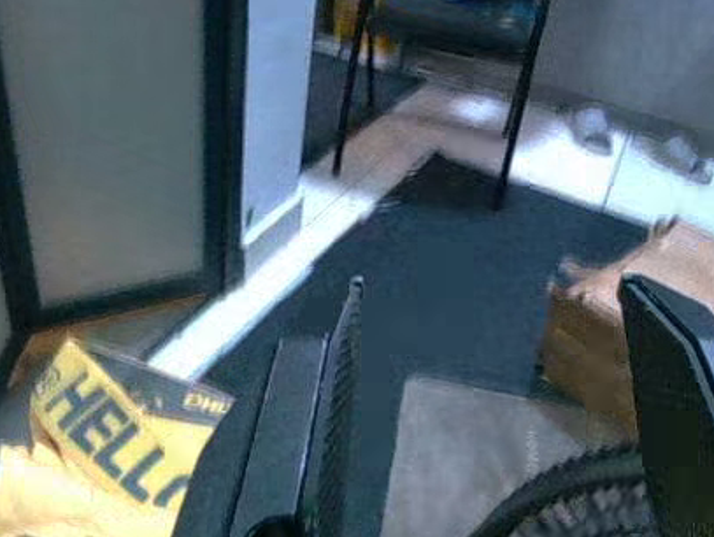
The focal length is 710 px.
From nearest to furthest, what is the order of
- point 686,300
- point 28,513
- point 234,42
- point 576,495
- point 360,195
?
point 686,300, point 28,513, point 576,495, point 234,42, point 360,195

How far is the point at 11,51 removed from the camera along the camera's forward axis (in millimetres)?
849

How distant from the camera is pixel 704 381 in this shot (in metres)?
0.079

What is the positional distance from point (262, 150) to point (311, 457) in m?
1.117

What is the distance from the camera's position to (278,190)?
49.44 inches

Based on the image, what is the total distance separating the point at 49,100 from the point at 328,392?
931 mm

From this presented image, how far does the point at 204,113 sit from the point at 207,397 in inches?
29.56

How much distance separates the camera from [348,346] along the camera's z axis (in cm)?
9.5

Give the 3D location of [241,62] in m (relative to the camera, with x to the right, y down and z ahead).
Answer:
(-0.166, -0.298, 1.018)

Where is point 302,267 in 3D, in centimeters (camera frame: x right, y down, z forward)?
(-9.5, -0.3, 129.4)

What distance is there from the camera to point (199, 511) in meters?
0.073

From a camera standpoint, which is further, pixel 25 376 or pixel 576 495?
pixel 25 376

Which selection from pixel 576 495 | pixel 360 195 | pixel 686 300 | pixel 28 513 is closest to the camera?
pixel 686 300

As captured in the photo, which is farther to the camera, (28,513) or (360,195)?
(360,195)

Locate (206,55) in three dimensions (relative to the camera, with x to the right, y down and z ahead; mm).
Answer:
(-211, -300, 995)

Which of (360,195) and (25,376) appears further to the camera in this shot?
(360,195)

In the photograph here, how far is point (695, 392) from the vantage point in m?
0.079

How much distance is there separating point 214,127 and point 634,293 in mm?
1012

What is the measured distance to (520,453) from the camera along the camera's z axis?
99.7cm

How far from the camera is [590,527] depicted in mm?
335

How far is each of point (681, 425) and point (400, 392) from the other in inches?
39.80

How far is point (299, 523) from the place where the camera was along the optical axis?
0.070 m

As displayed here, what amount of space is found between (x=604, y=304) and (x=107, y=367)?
0.816m
